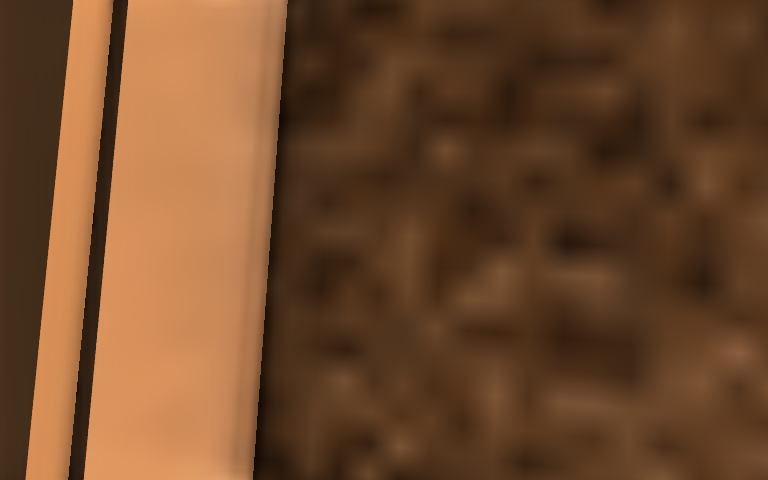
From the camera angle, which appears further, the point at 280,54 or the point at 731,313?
the point at 280,54

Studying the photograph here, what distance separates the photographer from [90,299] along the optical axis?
93 millimetres

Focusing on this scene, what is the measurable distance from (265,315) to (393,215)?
74 mm

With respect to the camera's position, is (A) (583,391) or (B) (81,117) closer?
(B) (81,117)

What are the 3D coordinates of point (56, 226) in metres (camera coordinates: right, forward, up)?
(-0.070, 0.085, 0.003)

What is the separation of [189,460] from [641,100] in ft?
0.71

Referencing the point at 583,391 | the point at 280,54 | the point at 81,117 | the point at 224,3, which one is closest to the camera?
the point at 81,117

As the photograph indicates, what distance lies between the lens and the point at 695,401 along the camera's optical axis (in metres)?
0.15

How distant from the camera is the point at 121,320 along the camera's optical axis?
99 mm

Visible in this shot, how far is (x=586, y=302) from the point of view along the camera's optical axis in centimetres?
16.2

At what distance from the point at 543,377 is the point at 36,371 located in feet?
0.53

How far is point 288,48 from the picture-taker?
0.612 feet

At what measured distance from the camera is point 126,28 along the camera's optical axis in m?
0.10

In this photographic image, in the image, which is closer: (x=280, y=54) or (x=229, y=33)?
(x=229, y=33)

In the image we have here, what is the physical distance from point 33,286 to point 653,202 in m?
0.20

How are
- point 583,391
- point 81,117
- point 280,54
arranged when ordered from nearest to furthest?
1. point 81,117
2. point 583,391
3. point 280,54

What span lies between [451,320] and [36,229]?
5.42 inches

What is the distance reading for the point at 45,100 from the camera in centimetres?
8.6

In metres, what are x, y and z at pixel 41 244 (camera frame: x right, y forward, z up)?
(-0.072, 0.084, -0.001)

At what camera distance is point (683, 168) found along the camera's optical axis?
0.16 metres

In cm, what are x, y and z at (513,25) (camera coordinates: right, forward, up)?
(5.6, 17.2, 9.3)

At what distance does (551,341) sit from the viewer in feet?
0.53
